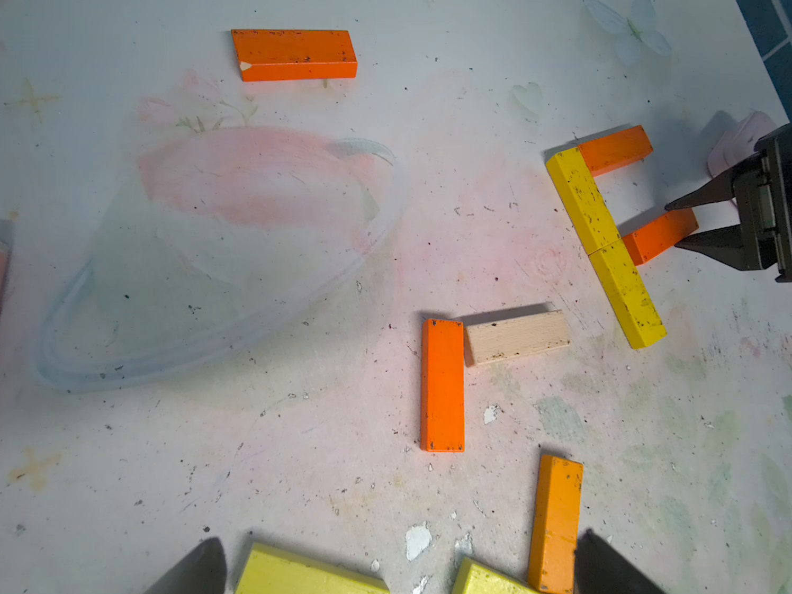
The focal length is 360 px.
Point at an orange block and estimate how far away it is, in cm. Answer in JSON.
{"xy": [440, 332], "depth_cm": 25.9}
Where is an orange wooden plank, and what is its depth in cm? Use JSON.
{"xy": [673, 226], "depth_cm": 33.6}
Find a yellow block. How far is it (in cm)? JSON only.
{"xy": [306, 592], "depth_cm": 21.1}
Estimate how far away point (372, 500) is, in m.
0.241
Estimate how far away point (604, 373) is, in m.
0.306
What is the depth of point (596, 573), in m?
0.081
